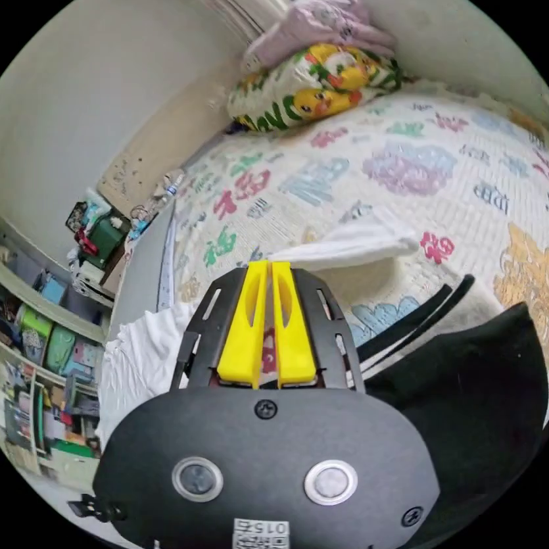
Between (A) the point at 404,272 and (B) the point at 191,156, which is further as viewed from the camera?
(B) the point at 191,156

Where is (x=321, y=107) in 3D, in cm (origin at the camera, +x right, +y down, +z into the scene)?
(19.6, -66.9, 55.5)

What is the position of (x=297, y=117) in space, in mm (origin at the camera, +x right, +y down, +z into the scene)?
(106, -692, 646)

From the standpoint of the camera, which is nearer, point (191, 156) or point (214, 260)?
point (214, 260)

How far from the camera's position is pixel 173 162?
1.63 m

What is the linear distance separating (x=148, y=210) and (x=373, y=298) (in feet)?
6.08

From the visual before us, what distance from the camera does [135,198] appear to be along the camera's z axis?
1665 mm

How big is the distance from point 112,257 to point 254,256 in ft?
7.42

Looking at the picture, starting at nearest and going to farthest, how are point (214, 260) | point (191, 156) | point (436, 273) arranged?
point (436, 273), point (214, 260), point (191, 156)

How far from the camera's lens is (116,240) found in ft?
5.28

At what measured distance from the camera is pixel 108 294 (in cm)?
171.3

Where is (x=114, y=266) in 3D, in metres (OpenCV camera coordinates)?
(-1.650, -0.069, 1.503)

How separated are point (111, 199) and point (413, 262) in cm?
260.6

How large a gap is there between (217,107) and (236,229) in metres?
1.99

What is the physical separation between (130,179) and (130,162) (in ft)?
0.66

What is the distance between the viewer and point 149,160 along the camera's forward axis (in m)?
1.52

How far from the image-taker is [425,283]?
193 mm

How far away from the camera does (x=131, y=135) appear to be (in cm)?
127.5

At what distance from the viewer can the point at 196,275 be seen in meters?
0.48

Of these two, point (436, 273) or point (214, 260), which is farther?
point (214, 260)

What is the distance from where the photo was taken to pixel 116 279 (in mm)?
1566

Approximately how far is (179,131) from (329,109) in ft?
5.71

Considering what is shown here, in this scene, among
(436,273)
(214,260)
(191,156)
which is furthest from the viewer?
(191,156)
